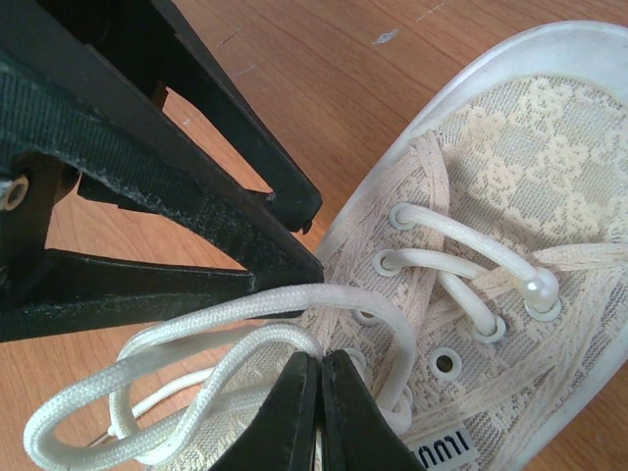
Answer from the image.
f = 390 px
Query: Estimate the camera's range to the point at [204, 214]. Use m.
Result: 0.070 m
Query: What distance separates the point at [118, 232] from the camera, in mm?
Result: 218 mm
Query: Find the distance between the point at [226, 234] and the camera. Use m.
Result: 0.075 m
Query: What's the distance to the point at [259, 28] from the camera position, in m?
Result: 0.225 m
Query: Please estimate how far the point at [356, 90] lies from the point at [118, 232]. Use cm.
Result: 15.3 cm
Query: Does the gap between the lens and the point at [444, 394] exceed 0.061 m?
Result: Yep
